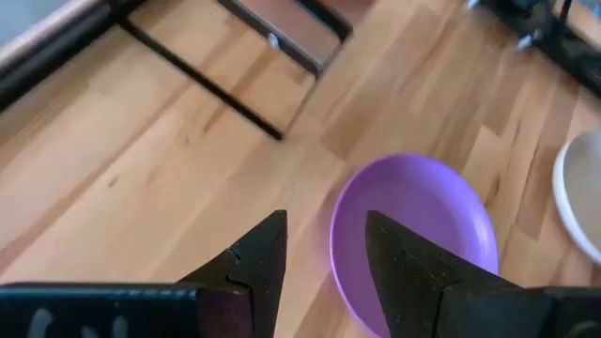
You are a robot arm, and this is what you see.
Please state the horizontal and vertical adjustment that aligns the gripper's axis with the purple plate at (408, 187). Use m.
Right 0.110 m; down 0.081 m
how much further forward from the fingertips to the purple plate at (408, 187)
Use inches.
~8.9 in
